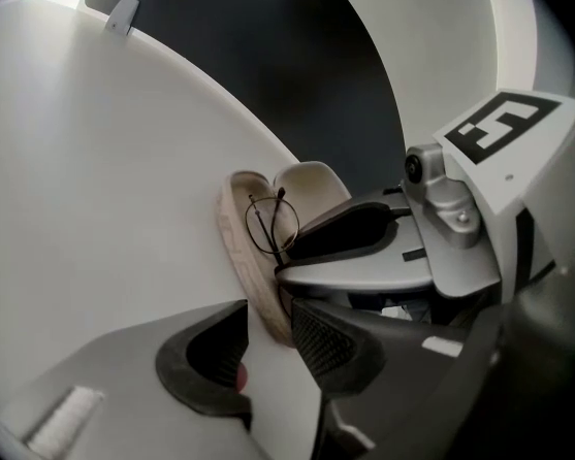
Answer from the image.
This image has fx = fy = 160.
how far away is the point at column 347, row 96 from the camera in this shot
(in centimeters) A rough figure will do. 21 centimeters
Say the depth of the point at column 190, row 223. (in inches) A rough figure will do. 4 inches
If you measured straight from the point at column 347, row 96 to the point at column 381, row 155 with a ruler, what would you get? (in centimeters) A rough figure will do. 17 centimeters
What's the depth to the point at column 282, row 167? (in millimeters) 275 millimeters
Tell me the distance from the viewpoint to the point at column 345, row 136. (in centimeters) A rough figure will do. 28 centimeters
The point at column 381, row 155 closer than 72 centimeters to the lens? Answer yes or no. yes
